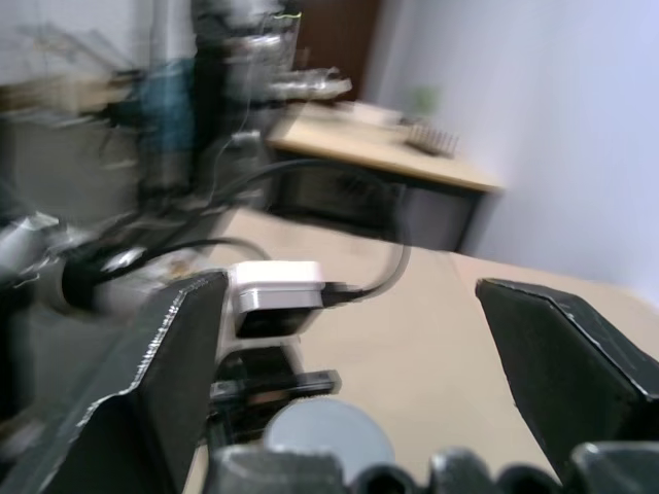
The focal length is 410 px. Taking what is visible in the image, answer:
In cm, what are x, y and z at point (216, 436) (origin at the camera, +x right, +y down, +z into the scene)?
(-5.5, 10.0, 21.3)

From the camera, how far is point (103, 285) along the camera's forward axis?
338mm

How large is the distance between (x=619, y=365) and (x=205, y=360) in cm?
7.4

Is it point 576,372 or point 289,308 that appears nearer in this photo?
point 576,372

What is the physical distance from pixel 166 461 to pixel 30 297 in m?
0.343

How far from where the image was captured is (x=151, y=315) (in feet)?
0.233

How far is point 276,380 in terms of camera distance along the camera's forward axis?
0.235 meters

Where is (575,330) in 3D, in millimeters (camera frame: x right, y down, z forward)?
(43, 14, 69)

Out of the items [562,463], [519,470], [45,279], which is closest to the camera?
[519,470]

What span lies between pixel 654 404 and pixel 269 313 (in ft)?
0.574

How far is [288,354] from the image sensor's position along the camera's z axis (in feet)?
0.840

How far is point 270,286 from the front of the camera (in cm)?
21.3

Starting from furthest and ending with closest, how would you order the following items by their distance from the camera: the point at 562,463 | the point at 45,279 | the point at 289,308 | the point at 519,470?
the point at 45,279, the point at 289,308, the point at 562,463, the point at 519,470

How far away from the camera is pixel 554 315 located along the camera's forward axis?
74mm

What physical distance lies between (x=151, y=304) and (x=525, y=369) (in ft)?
0.245

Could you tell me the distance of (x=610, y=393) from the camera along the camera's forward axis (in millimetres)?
62

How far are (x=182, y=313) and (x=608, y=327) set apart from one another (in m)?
0.074

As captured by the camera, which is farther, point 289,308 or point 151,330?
point 289,308

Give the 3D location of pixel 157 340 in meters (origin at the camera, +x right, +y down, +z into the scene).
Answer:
(-0.026, 0.015, 0.065)

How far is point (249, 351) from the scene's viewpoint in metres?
0.244

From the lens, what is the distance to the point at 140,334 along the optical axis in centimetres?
6.6

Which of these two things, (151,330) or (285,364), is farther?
(285,364)

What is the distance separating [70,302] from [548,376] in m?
0.365
